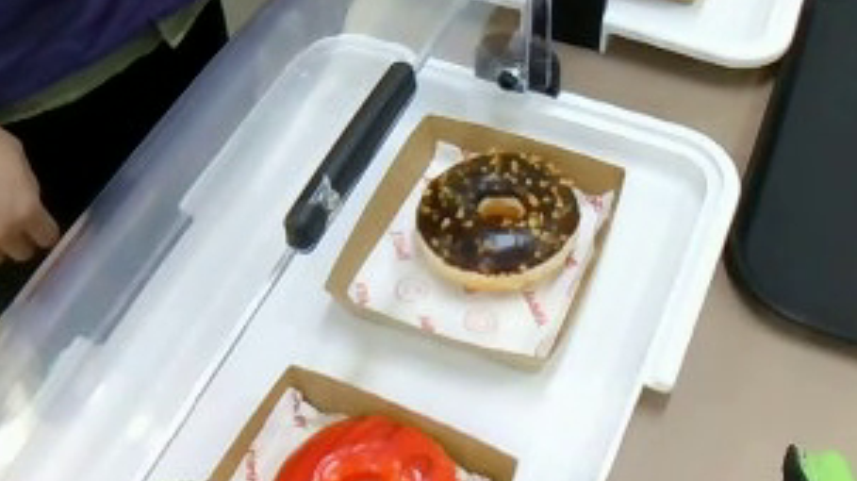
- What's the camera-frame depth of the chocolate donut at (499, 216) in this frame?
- Measured from the camera, the chocolate donut at (499, 216) is 583 mm away.
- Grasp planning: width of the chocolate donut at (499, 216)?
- The physical width of the chocolate donut at (499, 216) comes out to 91 mm.
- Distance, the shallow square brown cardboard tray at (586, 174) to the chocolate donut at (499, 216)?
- Straight-line distance, the shallow square brown cardboard tray at (586, 174) to the chocolate donut at (499, 216): 67 mm.
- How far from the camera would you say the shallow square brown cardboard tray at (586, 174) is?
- The shallow square brown cardboard tray at (586, 174) appears at a camera distance of 611 mm.
